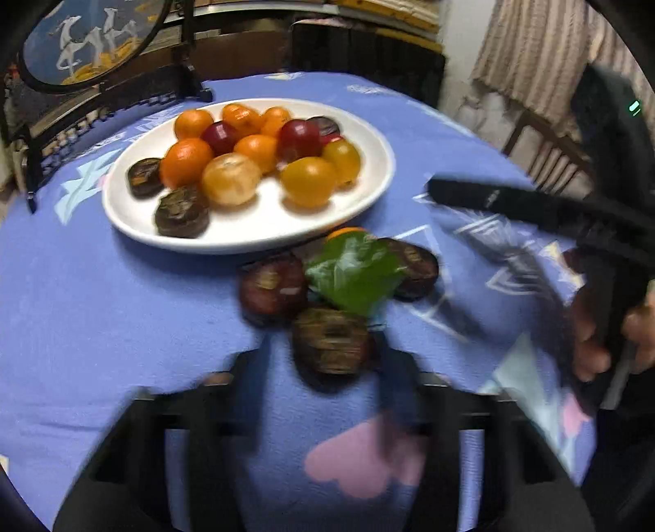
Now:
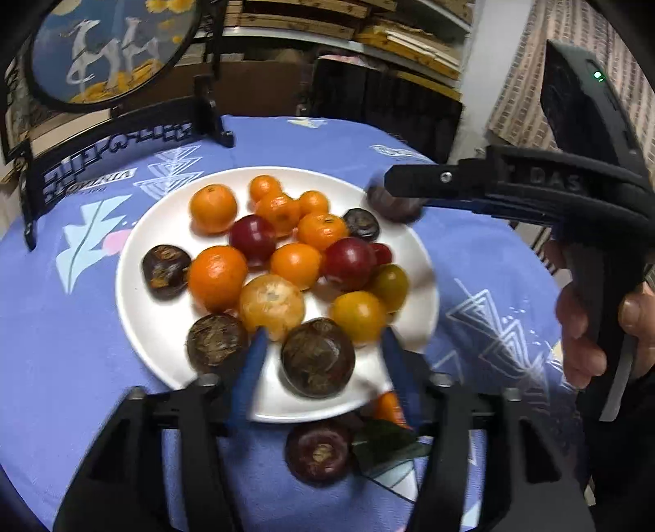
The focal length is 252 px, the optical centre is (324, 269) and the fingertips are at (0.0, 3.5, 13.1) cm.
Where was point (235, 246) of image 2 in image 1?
[202, 139]
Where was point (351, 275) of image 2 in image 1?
[300, 144]
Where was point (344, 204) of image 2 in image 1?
[307, 115]
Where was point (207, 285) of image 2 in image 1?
[175, 163]
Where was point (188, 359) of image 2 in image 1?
[154, 220]
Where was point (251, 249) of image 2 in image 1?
[217, 144]
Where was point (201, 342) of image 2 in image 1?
[165, 203]
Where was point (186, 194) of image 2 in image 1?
[167, 127]
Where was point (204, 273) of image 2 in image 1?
[173, 155]
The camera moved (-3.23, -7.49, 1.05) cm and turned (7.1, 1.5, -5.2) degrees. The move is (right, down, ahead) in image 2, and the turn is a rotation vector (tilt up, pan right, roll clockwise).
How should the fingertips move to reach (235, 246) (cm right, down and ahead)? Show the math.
In image 1: (202, 139)
Lens distortion: too large to triangulate
Depth: about 17.9 cm
Right of the camera: about -6.6 cm
Down from the camera: about -1.7 cm
Offset = (right, down, depth) - fingertips = (-6.6, -1.7, 17.9) - (0.0, 3.5, 13.1) = (-6.6, -5.2, 4.8) cm
Would the fingertips close on that exact spot? no
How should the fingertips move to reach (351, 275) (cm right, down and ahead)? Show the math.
In image 1: (300, 144)
Lens distortion: too large to triangulate
Depth: about 16.6 cm
Right of the camera = (x - centre x) * depth / focal length = (351 - 324) * 16.6 / 252 = 1.8 cm
Down from the camera = (y - centre y) * depth / focal length = (275 - 269) * 16.6 / 252 = 0.4 cm
Offset = (right, down, depth) - fingertips = (1.8, 0.4, 16.6) - (0.0, 3.5, 13.1) = (1.8, -3.1, 3.5) cm
Would the fingertips close on that exact spot? no
